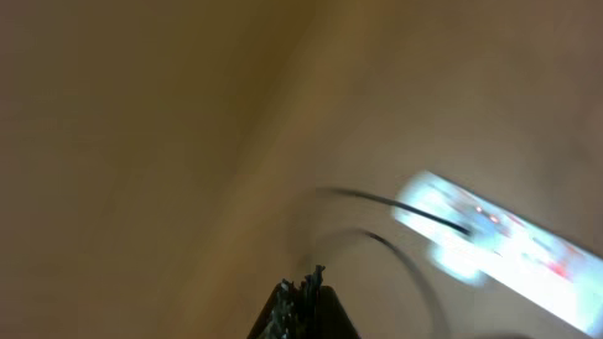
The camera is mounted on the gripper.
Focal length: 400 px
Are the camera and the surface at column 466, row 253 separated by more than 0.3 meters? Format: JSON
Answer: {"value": true}
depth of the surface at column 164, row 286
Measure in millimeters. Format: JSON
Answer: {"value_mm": 634}
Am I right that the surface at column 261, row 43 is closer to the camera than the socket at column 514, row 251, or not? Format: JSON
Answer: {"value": false}
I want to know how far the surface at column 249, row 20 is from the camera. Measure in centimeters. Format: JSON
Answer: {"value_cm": 50.5}
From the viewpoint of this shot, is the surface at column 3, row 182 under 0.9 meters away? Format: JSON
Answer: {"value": true}
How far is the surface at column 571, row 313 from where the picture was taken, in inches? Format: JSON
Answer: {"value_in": 14.4}
